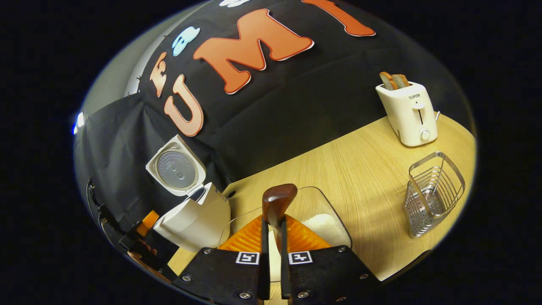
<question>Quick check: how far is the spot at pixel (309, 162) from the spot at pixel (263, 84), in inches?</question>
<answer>13.6 inches</answer>
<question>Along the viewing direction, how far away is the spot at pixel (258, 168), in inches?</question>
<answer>24.7 inches</answer>
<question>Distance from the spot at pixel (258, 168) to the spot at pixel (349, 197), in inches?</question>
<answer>17.5 inches</answer>
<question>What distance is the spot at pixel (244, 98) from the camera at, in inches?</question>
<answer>17.3 inches</answer>
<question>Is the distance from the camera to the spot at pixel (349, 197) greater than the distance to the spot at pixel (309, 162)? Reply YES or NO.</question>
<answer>NO</answer>
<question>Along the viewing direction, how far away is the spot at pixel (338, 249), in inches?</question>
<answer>2.4 inches</answer>
